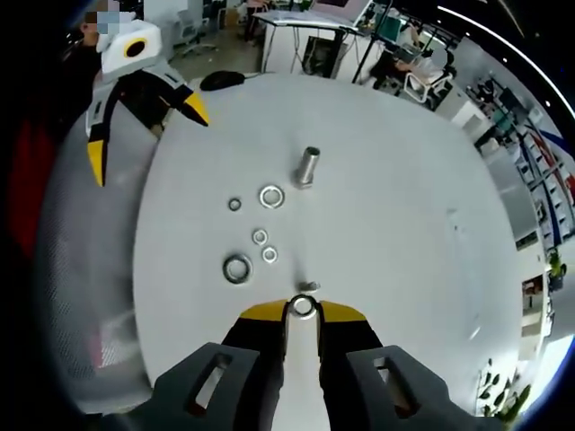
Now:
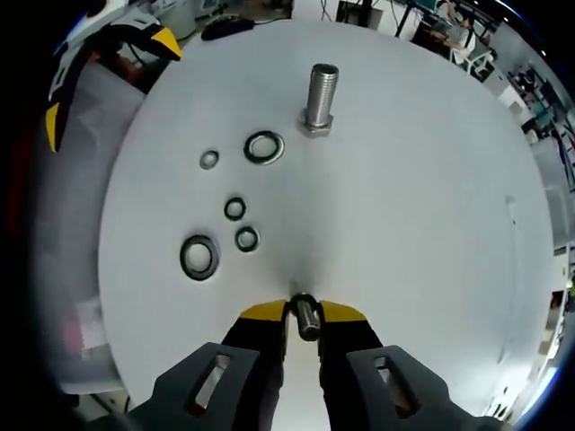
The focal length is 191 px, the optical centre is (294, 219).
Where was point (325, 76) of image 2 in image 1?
[312, 157]
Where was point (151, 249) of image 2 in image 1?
[193, 267]
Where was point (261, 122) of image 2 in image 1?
[265, 177]
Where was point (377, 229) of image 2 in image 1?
[344, 243]
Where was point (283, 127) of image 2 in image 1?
[281, 181]
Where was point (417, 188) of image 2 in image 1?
[368, 216]
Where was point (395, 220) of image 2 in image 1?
[355, 237]
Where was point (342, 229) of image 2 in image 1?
[323, 245]
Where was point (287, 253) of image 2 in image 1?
[293, 261]
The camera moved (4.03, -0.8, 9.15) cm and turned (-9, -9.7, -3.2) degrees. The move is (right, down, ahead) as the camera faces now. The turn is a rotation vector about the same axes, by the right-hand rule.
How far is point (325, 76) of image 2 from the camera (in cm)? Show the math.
In image 1: (312, 157)
Lens distortion: too large to triangulate
Depth ≈ 9.8 cm
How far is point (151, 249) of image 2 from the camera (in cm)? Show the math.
In image 1: (193, 267)
Lens distortion: too large to triangulate
Depth ≈ 13.2 cm
